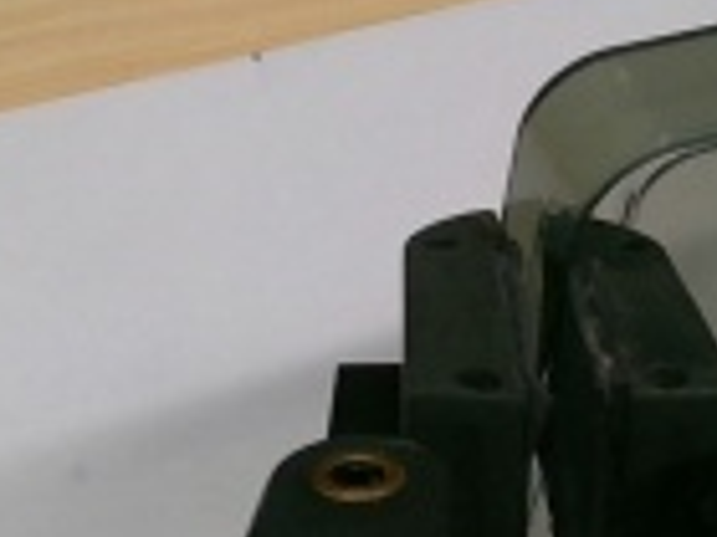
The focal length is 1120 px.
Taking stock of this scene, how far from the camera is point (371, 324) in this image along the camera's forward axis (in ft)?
0.887

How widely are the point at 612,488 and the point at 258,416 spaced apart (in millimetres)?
179

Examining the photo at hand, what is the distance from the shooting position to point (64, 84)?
0.339 m

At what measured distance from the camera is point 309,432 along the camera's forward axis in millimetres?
253

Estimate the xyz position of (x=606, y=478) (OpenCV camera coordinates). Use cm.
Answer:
(1.9, 1.6, 8.2)

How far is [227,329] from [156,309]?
0.018 meters

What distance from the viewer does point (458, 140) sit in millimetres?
307

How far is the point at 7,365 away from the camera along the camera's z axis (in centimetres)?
26.0

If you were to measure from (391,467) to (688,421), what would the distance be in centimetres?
2.2

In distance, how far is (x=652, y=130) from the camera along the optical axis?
95 mm

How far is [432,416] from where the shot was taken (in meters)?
0.081

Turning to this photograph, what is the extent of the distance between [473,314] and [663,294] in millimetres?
16

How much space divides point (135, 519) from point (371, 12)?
194 mm

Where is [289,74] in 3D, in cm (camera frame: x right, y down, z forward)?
(-1.8, -5.5, 31.9)

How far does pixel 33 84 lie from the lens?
0.339 meters

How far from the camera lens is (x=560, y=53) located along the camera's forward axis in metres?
0.329

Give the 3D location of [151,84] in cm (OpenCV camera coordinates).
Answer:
(-5.6, -5.0, 31.3)
